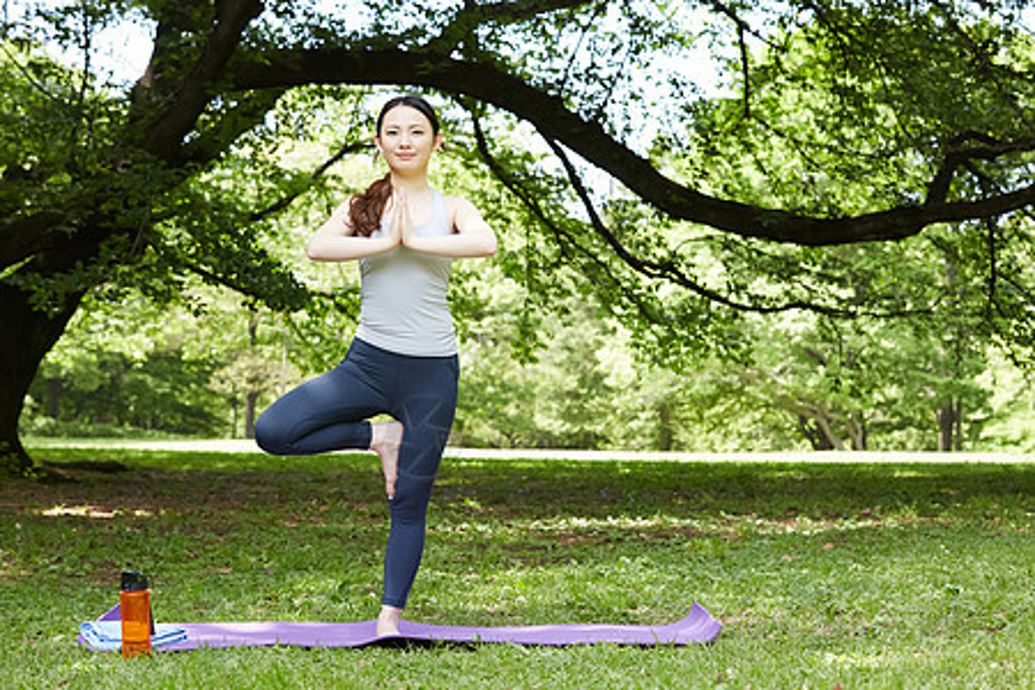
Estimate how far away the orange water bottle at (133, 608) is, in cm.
488.7
